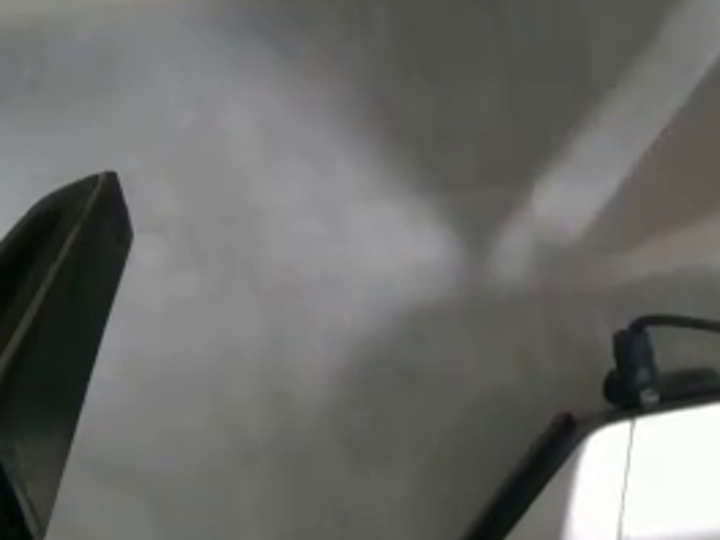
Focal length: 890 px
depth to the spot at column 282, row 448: 70.7 cm
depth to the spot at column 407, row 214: 72.2 cm
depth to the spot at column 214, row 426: 70.8 cm
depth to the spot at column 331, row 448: 70.7 cm
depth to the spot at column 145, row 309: 71.4 cm
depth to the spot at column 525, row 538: 48.4 cm
